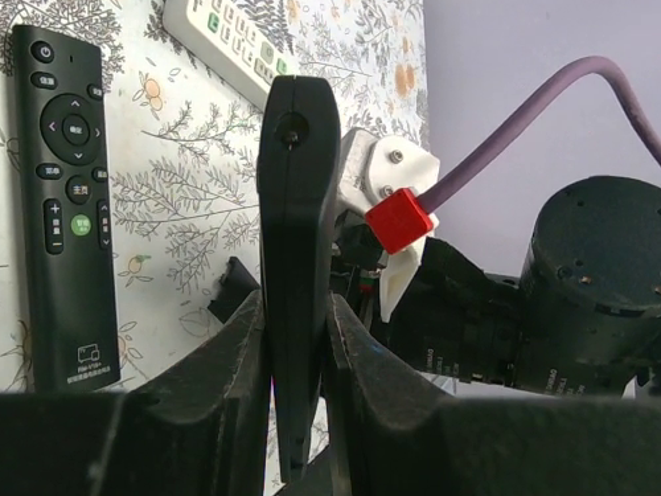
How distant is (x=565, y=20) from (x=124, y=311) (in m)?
0.683

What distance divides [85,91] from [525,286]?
0.671 ft

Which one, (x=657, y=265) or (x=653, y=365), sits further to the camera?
(x=653, y=365)

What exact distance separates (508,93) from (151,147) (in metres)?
0.594

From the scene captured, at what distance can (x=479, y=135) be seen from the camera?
74.9 centimetres

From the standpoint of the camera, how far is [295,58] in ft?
1.319

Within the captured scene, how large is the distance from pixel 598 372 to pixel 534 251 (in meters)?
0.082

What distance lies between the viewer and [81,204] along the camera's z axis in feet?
0.695

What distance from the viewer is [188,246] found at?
0.290 metres

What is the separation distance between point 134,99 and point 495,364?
22.0 cm

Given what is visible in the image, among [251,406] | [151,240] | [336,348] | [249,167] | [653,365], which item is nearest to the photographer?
[251,406]

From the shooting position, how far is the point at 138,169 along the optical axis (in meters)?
0.258

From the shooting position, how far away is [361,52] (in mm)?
518

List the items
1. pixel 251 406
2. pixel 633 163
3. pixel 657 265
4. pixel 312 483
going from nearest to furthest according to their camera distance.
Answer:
pixel 251 406 → pixel 657 265 → pixel 312 483 → pixel 633 163

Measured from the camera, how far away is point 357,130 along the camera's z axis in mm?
210

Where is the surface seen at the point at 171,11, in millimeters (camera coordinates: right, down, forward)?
(-85, -126, 269)

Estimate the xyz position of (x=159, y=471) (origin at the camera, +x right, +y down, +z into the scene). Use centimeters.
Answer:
(-1.4, 1.8, 4.1)

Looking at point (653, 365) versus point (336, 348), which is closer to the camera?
point (336, 348)

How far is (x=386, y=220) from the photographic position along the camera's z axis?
183 mm

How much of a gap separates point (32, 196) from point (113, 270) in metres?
0.048

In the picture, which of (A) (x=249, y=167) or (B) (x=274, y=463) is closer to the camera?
(A) (x=249, y=167)

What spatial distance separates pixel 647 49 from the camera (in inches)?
25.71

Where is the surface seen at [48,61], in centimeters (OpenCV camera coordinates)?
(-11.3, -7.4, 19.8)
